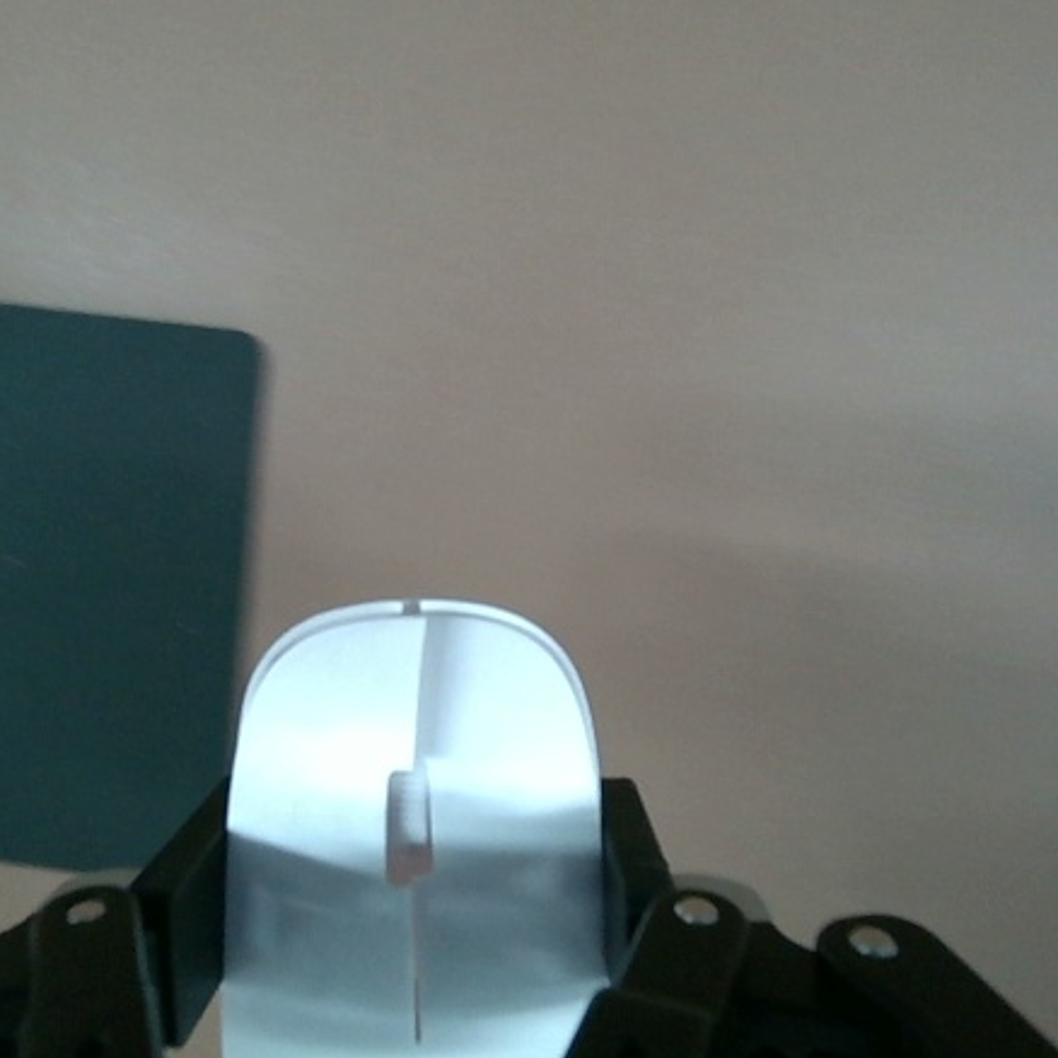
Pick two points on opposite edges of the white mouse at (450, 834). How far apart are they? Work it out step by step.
True size: about 5.7 cm
Edges: (228, 834), (597, 834)
Apparent size = 597 - 228 = 369 px
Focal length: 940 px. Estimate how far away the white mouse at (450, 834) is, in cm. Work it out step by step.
Depth = focal length * true size / apparent size = 940 * 5.7 / 369 = 14.5 cm
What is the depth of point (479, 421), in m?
0.32
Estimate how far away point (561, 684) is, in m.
0.15
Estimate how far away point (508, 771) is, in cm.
14.5
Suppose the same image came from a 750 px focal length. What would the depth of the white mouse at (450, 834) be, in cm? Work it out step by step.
Depth = focal length * true size / apparent size = 750 * 5.7 / 369 = 11.6 cm
